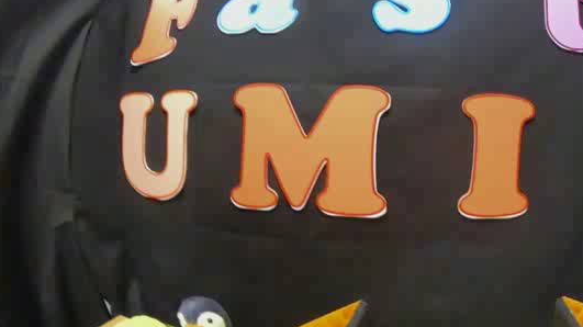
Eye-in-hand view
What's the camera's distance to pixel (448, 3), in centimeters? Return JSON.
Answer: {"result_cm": 71.2}
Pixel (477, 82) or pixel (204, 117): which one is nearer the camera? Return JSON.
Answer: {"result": "pixel (477, 82)"}
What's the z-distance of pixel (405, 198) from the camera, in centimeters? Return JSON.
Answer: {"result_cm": 71.4}
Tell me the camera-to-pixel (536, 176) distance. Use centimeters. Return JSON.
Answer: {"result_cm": 62.6}
